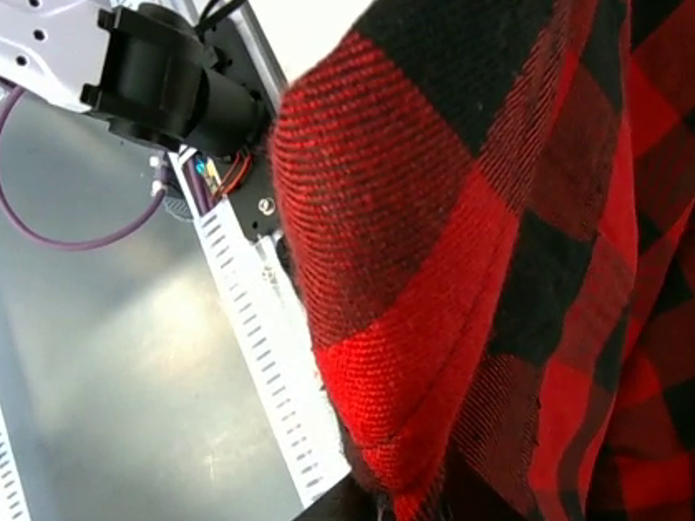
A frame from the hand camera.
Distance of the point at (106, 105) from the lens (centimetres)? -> The depth is 43.0 centimetres.
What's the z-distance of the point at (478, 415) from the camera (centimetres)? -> Depth: 12.2 centimetres.
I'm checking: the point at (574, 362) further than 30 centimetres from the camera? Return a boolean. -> False
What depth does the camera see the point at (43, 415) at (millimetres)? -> Looks like 674 millimetres.
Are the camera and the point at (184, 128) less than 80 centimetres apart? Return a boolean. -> True
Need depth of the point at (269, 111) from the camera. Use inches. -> 21.1 inches or so.
